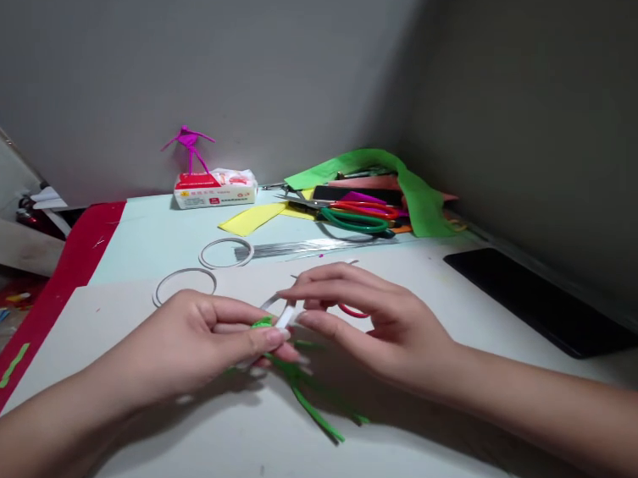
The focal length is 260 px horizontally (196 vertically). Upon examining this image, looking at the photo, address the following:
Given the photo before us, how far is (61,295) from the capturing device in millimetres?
293

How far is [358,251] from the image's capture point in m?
0.426

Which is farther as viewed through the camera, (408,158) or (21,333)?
(408,158)

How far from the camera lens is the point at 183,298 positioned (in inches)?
6.45

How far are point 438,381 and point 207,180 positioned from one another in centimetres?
48.3

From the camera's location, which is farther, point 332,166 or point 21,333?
point 332,166

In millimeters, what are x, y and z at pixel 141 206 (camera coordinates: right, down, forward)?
(-378, -93, 487)

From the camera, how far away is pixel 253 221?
1.556 ft

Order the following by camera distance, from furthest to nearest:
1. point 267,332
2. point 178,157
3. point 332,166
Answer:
point 332,166 → point 178,157 → point 267,332

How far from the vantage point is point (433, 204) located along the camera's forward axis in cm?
50.6

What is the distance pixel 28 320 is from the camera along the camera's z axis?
263 millimetres

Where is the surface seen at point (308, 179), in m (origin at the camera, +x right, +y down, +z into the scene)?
(-0.027, -0.180, 0.599)

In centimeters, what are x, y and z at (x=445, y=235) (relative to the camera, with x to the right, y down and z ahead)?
(18.5, -1.0, 47.7)

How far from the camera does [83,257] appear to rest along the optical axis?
36.1 cm

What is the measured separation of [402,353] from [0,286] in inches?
71.88

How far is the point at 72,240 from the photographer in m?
0.404

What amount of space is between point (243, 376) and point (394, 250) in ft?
0.971

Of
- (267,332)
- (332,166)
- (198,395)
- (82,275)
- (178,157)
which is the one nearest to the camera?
(267,332)

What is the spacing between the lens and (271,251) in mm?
409

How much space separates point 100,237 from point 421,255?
532 mm

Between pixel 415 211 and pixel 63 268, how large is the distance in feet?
1.952

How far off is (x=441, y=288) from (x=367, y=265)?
3.35 inches
